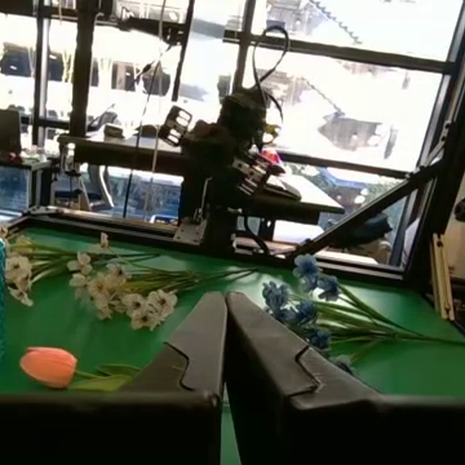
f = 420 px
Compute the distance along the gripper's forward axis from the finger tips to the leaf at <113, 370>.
23.5 cm forward.

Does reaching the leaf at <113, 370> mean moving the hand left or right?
For the leaf at <113, 370>, it's left.

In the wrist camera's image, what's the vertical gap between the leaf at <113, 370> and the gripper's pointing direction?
Jog 20.0 cm down.

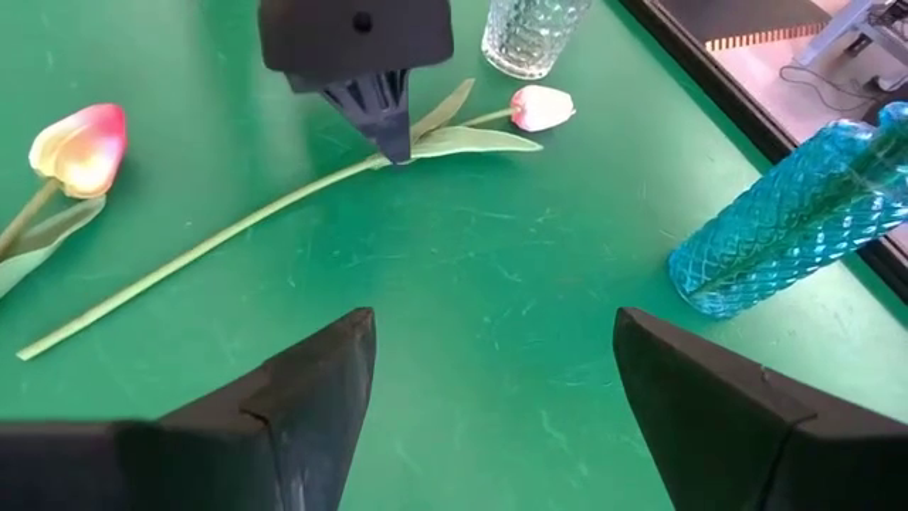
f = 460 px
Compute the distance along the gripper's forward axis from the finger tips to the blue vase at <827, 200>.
10.9 cm forward.

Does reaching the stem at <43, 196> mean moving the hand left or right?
For the stem at <43, 196>, it's left.

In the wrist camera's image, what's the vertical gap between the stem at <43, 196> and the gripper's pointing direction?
Jog 0.8 cm up.

